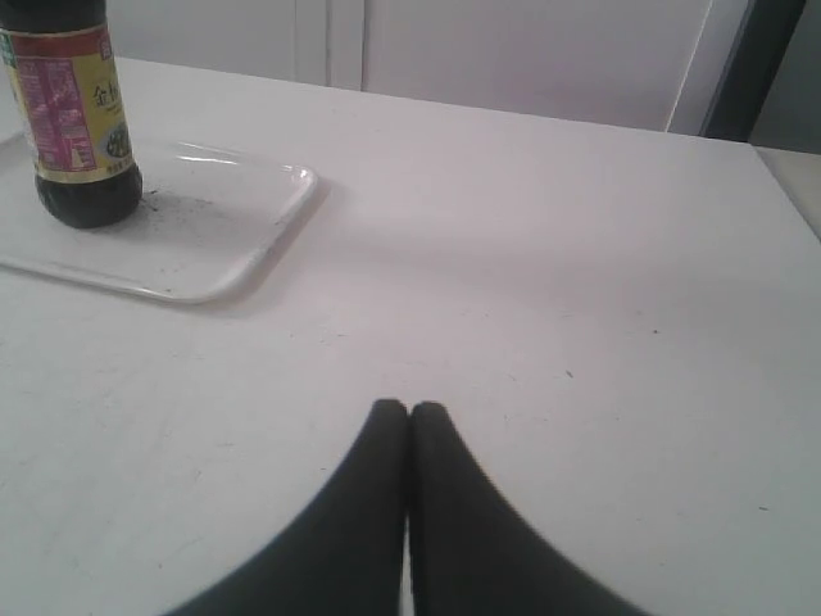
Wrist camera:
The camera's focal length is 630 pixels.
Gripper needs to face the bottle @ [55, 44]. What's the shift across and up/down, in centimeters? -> 19.8 cm to the left; 7.2 cm up.
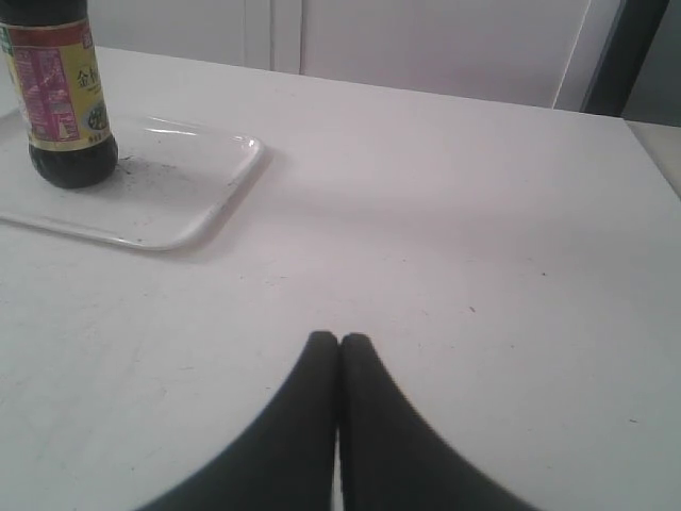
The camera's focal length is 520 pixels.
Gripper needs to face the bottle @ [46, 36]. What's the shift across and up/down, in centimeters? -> 19.8 cm to the left; 7.2 cm up.
